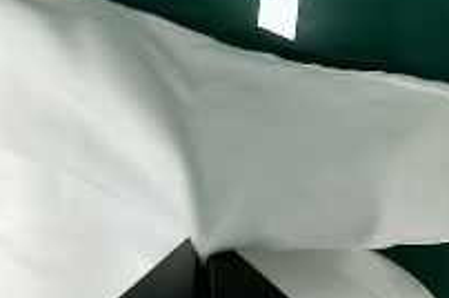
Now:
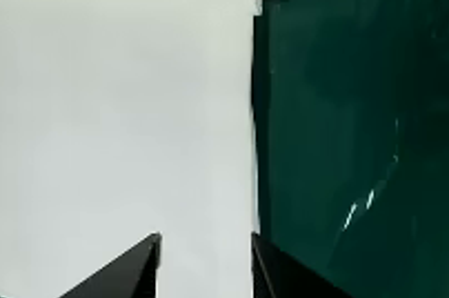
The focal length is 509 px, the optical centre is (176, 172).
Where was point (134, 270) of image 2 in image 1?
on the gripper
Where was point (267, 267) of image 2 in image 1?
on the gripper
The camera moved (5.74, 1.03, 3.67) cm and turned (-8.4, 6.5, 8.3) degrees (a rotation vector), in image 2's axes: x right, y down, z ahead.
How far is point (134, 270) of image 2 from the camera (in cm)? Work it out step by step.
Same point in image 1: it moves with the camera, so can't triangulate
Depth ≈ 13.7 cm
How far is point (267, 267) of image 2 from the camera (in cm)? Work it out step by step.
Same point in image 1: it moves with the camera, so can't triangulate
Depth ≈ 13.7 cm
